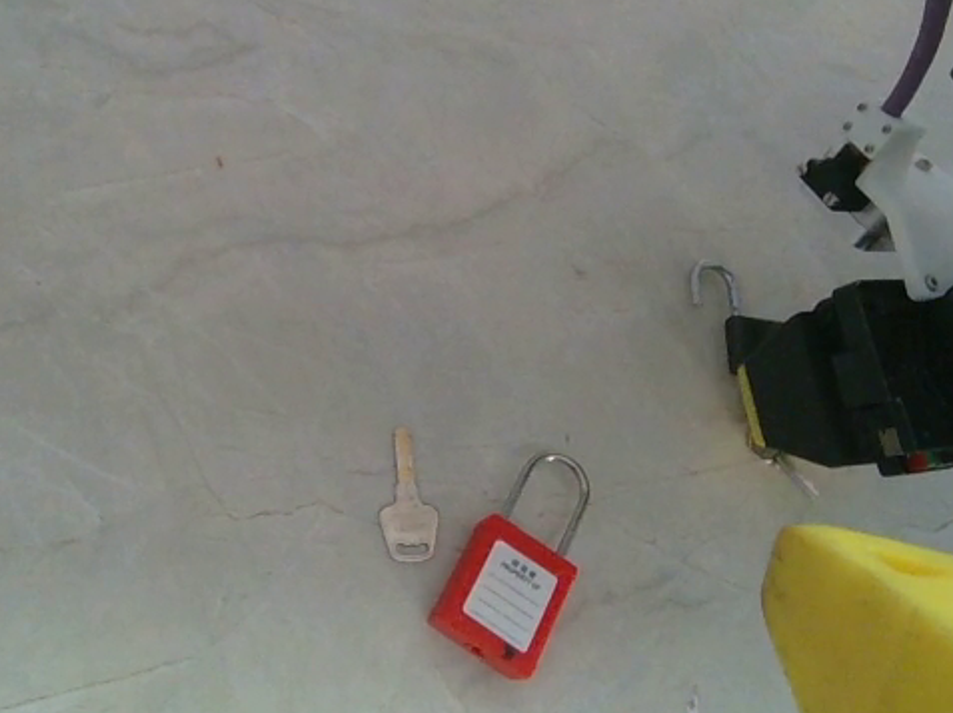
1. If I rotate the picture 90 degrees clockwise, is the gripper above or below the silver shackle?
above
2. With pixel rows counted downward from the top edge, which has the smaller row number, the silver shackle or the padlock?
the silver shackle
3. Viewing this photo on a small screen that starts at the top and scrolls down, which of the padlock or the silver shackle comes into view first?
the silver shackle
